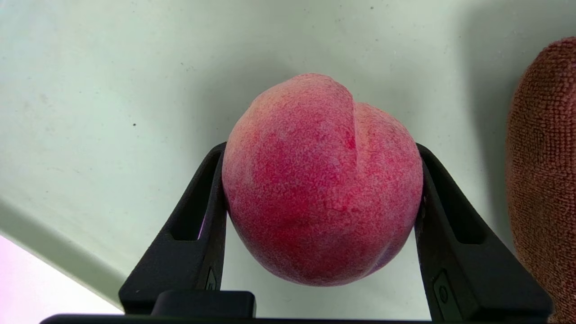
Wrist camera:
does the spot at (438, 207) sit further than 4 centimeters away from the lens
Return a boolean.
True

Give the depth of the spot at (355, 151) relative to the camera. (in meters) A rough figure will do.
Around 0.08 meters.

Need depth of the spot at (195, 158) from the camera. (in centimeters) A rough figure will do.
Around 15 centimeters.

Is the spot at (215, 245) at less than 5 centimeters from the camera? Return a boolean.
False

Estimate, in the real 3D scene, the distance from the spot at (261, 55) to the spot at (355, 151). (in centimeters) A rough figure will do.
Around 8 centimeters.

